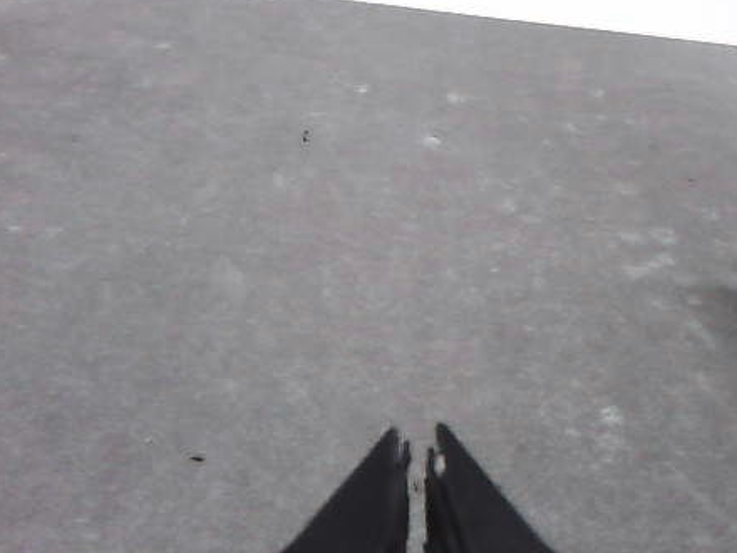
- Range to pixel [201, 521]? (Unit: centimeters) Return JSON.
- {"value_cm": 24}
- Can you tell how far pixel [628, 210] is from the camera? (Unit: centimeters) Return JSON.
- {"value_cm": 43}
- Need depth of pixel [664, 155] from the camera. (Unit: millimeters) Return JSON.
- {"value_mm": 494}
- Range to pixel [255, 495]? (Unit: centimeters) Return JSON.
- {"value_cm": 25}
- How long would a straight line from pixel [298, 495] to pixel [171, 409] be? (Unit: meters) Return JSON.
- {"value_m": 0.06}
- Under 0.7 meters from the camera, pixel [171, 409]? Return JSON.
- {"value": true}
